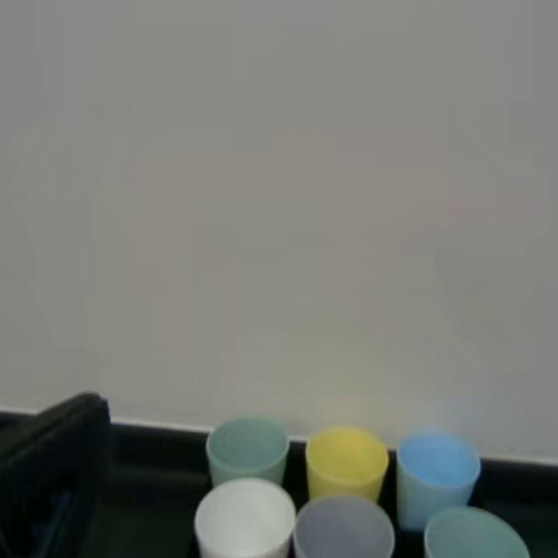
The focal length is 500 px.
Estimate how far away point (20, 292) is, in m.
0.501
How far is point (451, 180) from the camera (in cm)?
43.2
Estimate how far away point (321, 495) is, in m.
0.440
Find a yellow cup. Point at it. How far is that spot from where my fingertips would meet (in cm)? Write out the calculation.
Where the fingertips would meet: pixel (325, 466), depth ≈ 9.6 cm
Yellow cup: pixel (346, 451), depth ≈ 47.6 cm
Forward = object depth − fingertip depth = 47.6 − 9.6 = 38.0 cm
Right of the fingertips ≈ 2.1 cm
Down from the fingertips ≈ 12.7 cm
Total distance = √(forward² + right² + down²) = √(38.0² + 2.1² + 12.7²) = 40.1 cm
